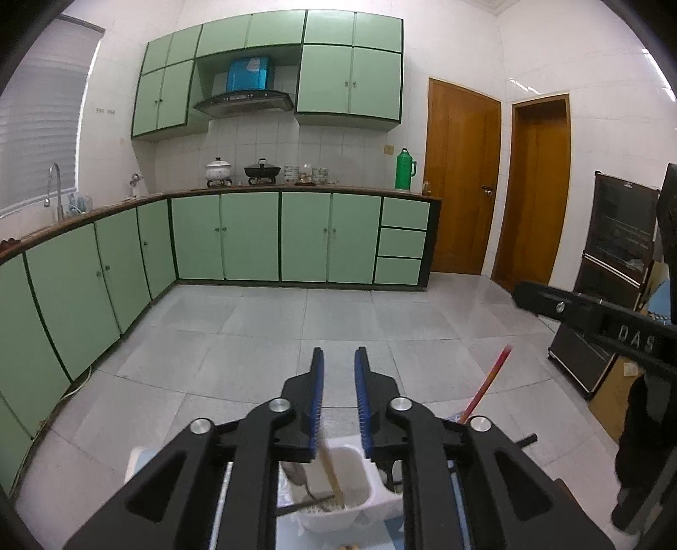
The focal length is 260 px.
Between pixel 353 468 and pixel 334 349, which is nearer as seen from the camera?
pixel 353 468

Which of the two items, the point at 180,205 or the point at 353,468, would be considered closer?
the point at 353,468

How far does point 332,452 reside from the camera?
21.5cm

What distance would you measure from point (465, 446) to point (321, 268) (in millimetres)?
1946

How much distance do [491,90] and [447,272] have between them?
216.8 centimetres

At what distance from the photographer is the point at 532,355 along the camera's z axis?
4.279ft

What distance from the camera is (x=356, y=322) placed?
5.333ft

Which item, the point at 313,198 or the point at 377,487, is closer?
the point at 377,487

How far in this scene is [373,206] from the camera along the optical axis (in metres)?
1.799

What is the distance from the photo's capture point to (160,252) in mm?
1641

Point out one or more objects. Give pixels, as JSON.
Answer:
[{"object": "wooden chopstick", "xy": [331, 474]}]

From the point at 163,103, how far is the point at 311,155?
1.475 m

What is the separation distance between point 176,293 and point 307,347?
1.254m

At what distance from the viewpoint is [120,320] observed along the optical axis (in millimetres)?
1139

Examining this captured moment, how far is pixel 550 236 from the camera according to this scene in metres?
1.747

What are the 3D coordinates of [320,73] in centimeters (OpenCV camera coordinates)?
(-12.9, -158.3, 143.3)

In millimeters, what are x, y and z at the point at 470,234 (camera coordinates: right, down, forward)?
(1416, -565, 2489)

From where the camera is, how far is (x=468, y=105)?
190.2cm
